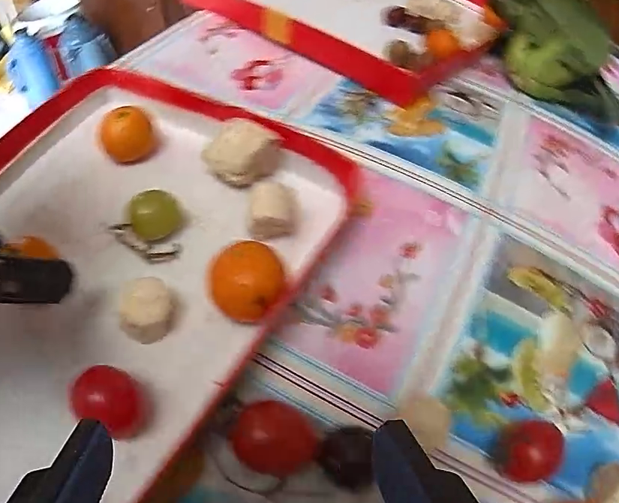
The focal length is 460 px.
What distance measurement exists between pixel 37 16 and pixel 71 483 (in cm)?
195.8

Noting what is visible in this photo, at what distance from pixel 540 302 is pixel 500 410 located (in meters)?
0.070

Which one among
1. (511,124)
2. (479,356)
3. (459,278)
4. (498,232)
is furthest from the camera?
(511,124)

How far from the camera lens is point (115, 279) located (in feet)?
0.714

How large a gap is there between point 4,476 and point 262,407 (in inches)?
4.82

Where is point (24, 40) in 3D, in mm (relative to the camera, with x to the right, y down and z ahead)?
(-963, -791, 1287)

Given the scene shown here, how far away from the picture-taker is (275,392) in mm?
197

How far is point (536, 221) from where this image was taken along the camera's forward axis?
271mm

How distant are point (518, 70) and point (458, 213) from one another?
0.183 meters

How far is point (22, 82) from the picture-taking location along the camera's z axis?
4.546 ft

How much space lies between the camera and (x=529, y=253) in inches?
10.02

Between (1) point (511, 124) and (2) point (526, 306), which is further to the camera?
(1) point (511, 124)

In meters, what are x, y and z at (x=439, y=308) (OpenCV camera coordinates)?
(0.067, 0.028, 0.228)

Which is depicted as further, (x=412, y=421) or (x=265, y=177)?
(x=265, y=177)

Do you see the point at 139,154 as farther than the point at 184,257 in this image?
Yes

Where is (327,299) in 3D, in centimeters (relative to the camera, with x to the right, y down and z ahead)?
(0.9, 2.3, 22.8)

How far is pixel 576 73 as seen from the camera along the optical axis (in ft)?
1.106

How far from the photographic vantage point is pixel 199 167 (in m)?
0.267

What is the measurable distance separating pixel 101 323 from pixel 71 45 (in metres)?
1.534

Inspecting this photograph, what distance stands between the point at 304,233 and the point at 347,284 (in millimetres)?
36

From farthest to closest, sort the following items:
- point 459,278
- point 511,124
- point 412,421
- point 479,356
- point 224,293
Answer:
point 511,124 > point 459,278 > point 479,356 > point 224,293 > point 412,421

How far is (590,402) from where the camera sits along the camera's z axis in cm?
20.2

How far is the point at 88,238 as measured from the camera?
231 mm
